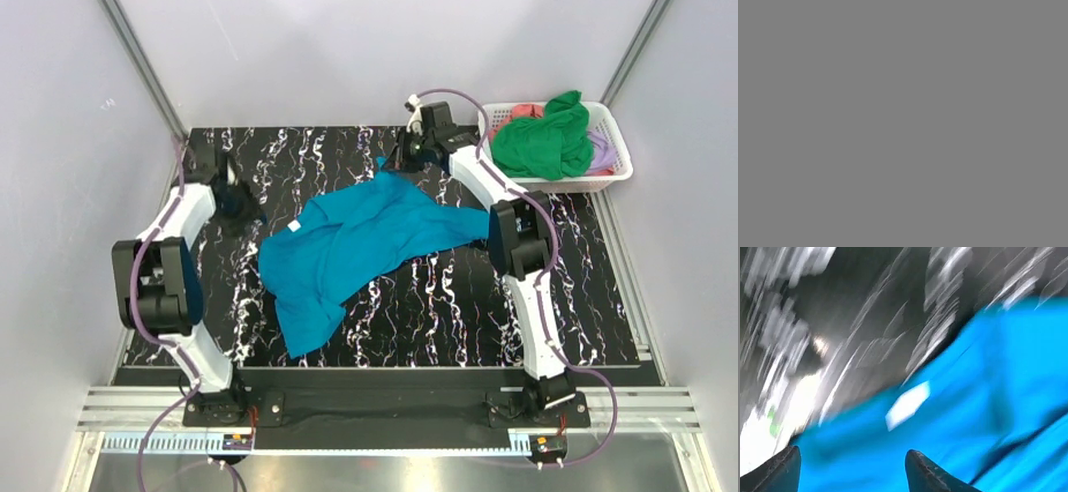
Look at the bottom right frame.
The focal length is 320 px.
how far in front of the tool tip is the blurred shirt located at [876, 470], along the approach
0.053 m.
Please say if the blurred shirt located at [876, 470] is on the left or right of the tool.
Right.
